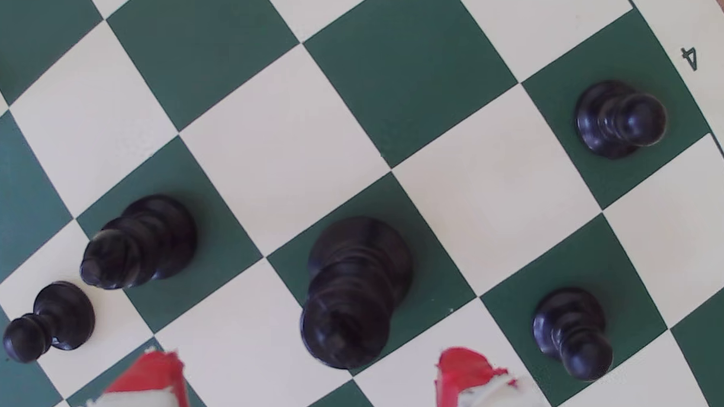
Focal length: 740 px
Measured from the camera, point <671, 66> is 6.5 inches away.
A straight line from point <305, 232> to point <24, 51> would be 3.6 inches long.
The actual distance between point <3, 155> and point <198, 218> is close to 2.4 inches.
